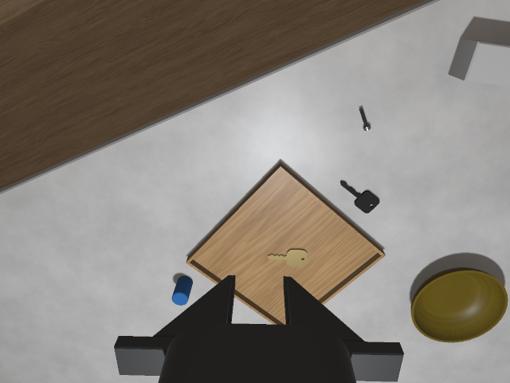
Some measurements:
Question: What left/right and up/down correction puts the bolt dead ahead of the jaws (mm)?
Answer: 107 mm to the right, 9 mm up

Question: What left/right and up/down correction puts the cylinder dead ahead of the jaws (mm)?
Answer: 97 mm to the left, 202 mm down

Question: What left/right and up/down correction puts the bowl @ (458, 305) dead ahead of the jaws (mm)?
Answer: 258 mm to the right, 236 mm down

